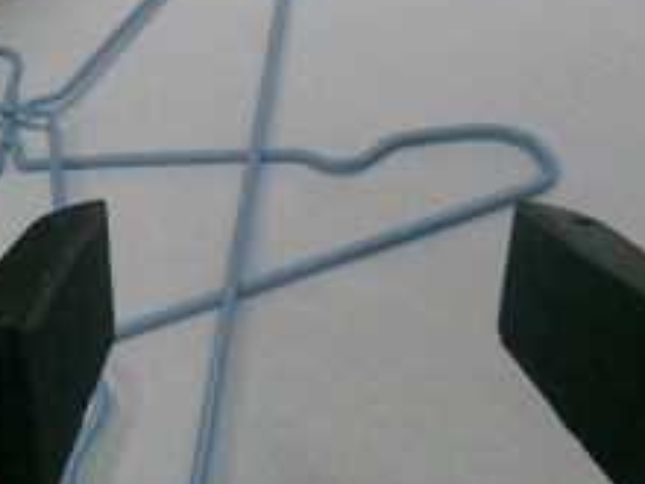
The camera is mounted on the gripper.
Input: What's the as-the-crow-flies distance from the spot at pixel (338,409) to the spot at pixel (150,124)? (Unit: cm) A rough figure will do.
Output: Looks like 15 cm.
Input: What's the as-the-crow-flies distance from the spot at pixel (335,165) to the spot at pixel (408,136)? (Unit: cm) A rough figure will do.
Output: Looks like 3 cm.
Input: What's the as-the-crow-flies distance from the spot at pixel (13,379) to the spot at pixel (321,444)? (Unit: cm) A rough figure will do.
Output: Looks like 13 cm.
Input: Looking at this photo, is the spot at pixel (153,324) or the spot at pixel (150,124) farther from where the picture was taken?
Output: The spot at pixel (150,124).
